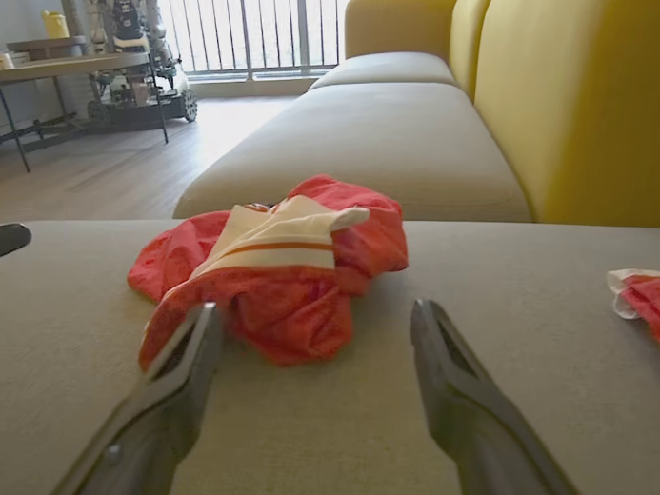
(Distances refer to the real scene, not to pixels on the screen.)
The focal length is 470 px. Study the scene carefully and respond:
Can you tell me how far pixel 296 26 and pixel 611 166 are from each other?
3.491m

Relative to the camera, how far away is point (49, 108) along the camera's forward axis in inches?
103.69

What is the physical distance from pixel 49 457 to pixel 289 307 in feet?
0.492

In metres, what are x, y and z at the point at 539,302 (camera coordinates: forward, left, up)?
(0.348, -0.150, -0.039)

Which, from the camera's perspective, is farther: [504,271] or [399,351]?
[504,271]

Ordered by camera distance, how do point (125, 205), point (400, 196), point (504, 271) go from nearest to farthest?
point (504, 271) < point (400, 196) < point (125, 205)

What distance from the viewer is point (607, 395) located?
0.882ft

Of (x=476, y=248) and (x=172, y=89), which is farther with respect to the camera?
(x=172, y=89)

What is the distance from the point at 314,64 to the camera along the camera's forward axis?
372.5 cm

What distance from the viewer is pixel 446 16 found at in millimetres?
2442

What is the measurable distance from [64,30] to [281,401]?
3196mm

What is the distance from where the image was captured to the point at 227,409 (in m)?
0.267

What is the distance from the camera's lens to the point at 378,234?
30.7 centimetres

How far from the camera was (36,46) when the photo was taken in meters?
2.482

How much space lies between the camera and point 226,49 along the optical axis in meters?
3.761

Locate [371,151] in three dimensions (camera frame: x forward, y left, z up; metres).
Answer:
(0.833, -0.074, 0.168)

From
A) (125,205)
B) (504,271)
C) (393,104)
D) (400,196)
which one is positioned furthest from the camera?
(125,205)

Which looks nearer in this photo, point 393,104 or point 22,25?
point 393,104

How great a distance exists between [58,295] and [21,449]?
0.163 m

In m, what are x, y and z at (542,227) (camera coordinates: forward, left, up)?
(0.467, -0.205, 0.020)

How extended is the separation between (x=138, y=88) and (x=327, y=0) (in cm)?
160.6

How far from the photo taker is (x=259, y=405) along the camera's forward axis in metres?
0.270

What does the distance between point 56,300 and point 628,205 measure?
627 mm
